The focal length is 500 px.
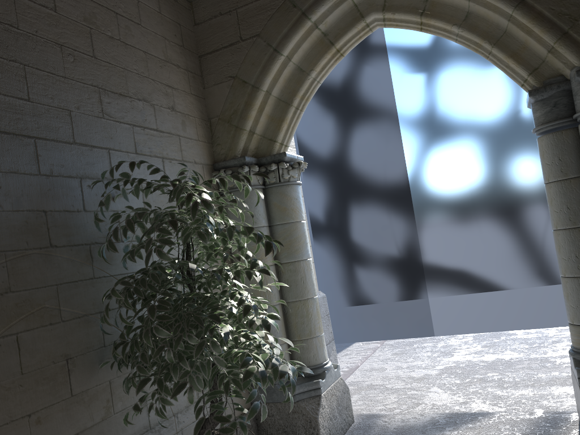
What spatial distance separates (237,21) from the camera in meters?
2.86

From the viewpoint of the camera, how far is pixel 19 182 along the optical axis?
1.75m

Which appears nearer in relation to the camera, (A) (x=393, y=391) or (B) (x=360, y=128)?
(A) (x=393, y=391)

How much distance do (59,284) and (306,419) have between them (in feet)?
5.10

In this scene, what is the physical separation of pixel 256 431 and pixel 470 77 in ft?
10.5

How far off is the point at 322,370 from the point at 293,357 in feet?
0.61

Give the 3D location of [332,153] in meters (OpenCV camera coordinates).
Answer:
(0.39, -0.80, 4.62)

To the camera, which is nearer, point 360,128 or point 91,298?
point 91,298

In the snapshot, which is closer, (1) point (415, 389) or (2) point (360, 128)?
(1) point (415, 389)

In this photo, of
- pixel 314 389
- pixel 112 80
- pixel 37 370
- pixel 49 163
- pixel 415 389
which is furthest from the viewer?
pixel 415 389

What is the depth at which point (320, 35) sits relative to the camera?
2805mm

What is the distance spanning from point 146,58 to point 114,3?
0.28 meters

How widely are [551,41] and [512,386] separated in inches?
89.2

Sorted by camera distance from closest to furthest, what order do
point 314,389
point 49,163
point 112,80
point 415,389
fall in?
point 49,163
point 112,80
point 314,389
point 415,389

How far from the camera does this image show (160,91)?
8.44 feet

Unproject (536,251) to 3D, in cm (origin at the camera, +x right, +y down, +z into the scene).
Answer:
(195, 8, 398)

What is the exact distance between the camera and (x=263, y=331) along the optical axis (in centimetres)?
190

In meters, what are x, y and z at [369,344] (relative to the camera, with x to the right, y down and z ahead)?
(0.88, 1.15, 5.54)

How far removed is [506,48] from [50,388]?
248cm

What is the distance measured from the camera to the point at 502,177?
4.05 meters

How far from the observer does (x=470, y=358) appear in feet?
14.1

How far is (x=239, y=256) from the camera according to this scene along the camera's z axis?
5.78 feet

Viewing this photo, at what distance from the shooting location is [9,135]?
1.74 metres
